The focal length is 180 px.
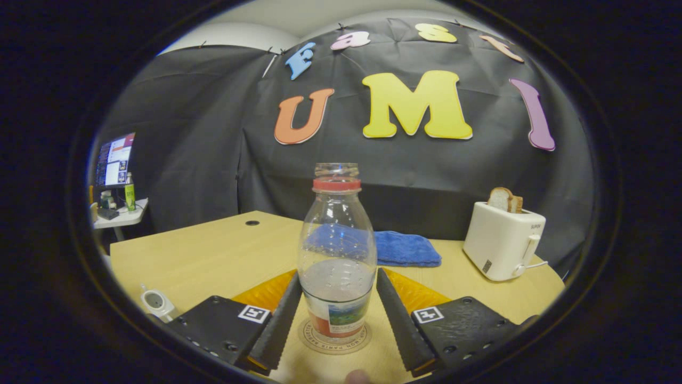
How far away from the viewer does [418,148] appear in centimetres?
48.1

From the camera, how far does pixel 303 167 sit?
2.264ft

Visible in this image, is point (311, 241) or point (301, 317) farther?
point (301, 317)

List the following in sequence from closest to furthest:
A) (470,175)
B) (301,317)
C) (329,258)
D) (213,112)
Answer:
(329,258)
(301,317)
(470,175)
(213,112)

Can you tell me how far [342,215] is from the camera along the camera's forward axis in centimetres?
11.0

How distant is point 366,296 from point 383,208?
482 mm

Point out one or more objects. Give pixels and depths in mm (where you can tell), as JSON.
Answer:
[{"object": "folded blue cloth", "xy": [405, 248], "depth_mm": 387}, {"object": "round coaster", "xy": [314, 341]}, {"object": "white toaster", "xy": [503, 242]}, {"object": "clear water bottle", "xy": [337, 250]}, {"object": "wooden table", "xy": [213, 256], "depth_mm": 317}]

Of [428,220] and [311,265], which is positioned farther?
[428,220]

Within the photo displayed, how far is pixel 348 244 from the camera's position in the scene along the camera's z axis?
0.353ft

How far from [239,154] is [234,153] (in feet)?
0.106

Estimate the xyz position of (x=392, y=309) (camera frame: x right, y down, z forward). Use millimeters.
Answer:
(35, 75, 93)

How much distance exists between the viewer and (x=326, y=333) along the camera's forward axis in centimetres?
13.2

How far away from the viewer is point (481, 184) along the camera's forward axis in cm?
39.9

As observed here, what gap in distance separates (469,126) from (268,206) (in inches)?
36.83

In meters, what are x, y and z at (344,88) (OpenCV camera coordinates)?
(0.022, -0.563, 0.565)

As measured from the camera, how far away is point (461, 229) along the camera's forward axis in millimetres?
469

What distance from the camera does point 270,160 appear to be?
2.490 feet

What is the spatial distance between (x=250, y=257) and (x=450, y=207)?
1.884ft
